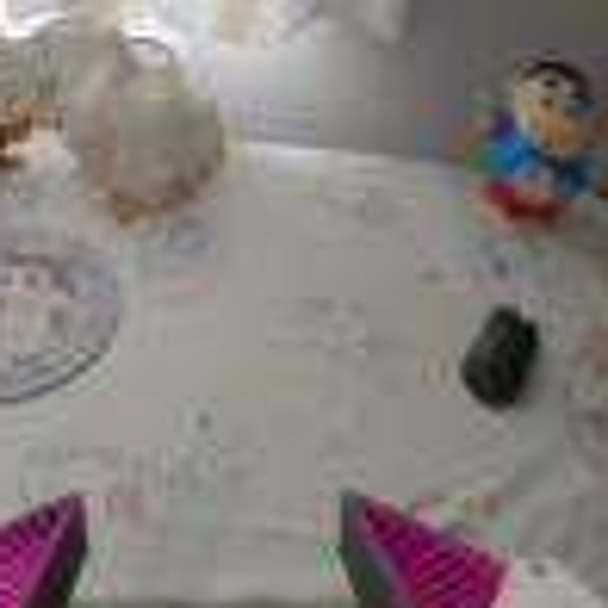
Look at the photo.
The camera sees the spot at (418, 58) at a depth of 88cm.
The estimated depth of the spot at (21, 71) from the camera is 55cm.
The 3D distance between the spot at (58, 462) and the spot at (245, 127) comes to 77cm.
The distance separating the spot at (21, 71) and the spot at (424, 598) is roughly 67cm.
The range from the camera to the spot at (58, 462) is 38cm.
